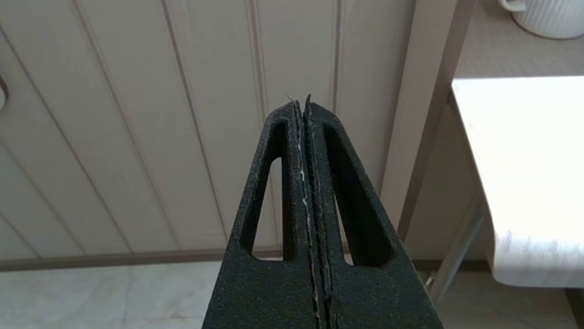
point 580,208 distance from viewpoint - 39.8 centimetres.
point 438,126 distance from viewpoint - 52.1 centimetres.
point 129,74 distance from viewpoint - 64.6 centimetres.
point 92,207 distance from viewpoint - 87.5 centimetres.
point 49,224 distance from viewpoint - 90.9 centimetres.
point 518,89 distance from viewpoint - 47.6 centimetres.
